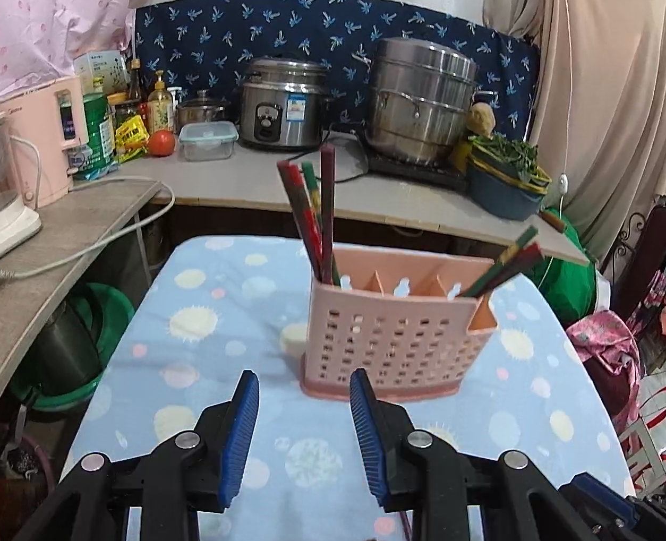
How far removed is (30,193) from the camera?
0.407 m

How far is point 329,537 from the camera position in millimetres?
204

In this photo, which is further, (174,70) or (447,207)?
(174,70)

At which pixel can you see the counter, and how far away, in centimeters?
(249,182), 66.1 centimeters

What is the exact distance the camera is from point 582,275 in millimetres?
828

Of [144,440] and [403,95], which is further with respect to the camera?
[403,95]

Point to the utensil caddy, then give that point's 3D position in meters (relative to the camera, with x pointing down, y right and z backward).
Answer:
(401,338), at (0.058, 0.059, -0.270)

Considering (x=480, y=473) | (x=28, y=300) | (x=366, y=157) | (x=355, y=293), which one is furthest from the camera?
(x=366, y=157)

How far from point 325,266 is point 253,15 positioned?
104.7 centimetres

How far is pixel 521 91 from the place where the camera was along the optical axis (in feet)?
2.899

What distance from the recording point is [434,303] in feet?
0.811

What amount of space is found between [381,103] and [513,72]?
1.987 ft

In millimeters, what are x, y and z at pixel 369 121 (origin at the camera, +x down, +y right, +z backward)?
(-396, 104, -805)

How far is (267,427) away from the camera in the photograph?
0.933ft

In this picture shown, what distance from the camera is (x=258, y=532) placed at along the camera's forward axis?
0.651 ft

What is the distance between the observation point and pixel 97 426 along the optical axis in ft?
0.779

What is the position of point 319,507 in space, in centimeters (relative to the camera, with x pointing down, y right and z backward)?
(20.2, -0.7, -22.6)

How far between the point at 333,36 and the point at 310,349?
102.1 centimetres

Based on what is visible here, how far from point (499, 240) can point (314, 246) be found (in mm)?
581

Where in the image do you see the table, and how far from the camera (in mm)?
(207,352), 347 mm
